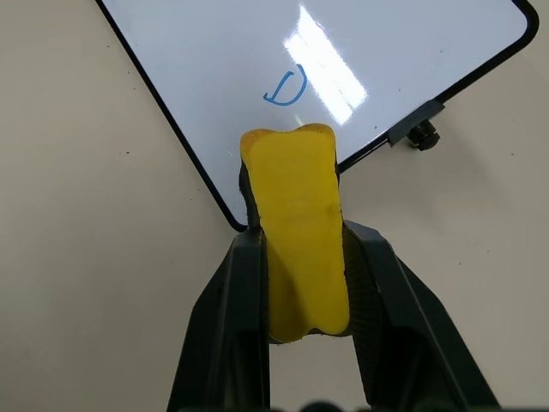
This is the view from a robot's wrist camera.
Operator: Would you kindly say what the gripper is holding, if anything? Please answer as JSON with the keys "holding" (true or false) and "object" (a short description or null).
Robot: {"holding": true, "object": "yellow whiteboard eraser"}
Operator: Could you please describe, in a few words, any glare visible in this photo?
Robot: Bright glare on the whiteboard's surface.
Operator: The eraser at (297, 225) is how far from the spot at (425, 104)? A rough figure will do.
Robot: 140 millimeters
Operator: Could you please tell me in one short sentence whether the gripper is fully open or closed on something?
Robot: The gripper is closed on an object between its two fingers.
